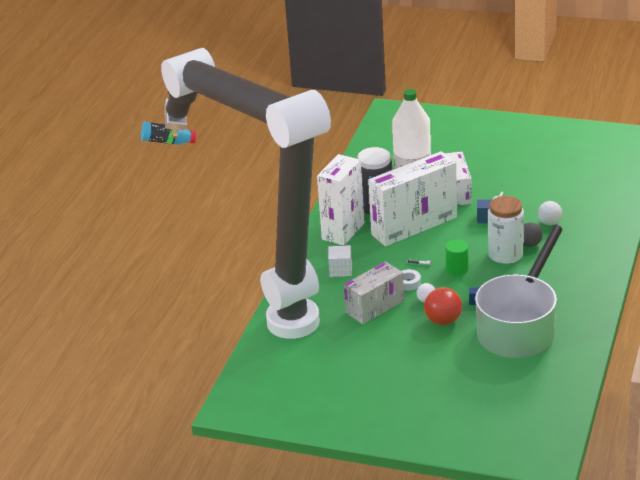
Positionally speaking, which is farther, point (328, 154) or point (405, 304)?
point (328, 154)

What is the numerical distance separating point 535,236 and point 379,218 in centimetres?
36.1

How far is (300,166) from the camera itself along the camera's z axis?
3182 mm

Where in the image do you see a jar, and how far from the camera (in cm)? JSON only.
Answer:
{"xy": [505, 230], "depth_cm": 360.3}

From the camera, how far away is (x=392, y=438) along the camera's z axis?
3204 mm

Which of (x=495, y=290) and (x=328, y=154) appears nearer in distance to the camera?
(x=495, y=290)

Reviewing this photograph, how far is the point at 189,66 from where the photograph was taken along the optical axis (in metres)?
3.559

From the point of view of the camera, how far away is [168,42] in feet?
21.245

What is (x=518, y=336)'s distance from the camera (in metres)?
3.351

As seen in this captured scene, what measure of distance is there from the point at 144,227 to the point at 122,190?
25.7 cm

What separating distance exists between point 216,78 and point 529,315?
850 millimetres

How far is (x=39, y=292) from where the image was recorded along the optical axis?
512.2 cm

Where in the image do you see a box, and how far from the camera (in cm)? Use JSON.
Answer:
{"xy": [374, 292], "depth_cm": 349.2}

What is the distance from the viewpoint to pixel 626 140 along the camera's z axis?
13.338ft

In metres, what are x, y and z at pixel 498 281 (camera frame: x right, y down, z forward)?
(0.386, 0.090, 3.468)

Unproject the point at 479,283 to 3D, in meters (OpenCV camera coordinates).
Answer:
(0.359, 0.098, 3.609)

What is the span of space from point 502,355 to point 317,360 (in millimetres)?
392

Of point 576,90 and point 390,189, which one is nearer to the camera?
point 390,189

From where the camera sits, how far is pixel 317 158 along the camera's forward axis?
5.679 metres
